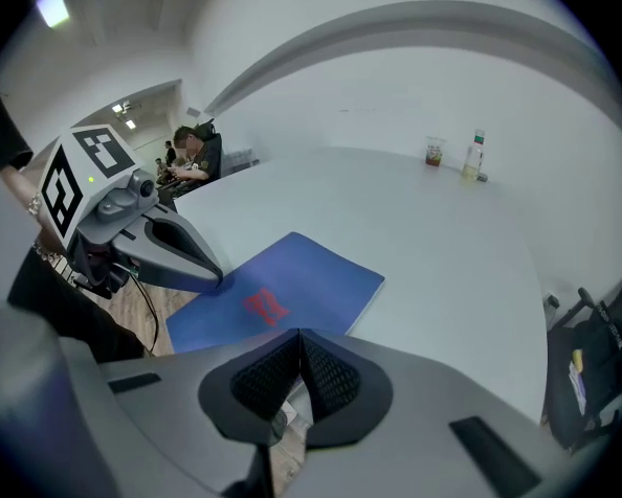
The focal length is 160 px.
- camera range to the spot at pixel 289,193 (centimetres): 37.4
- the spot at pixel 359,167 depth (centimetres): 51.1
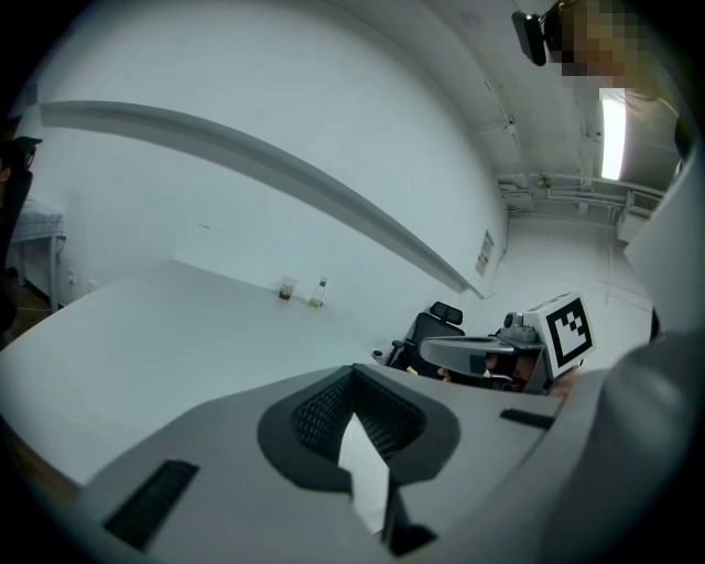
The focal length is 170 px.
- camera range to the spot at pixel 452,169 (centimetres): 119.0
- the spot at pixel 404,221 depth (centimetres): 108.6
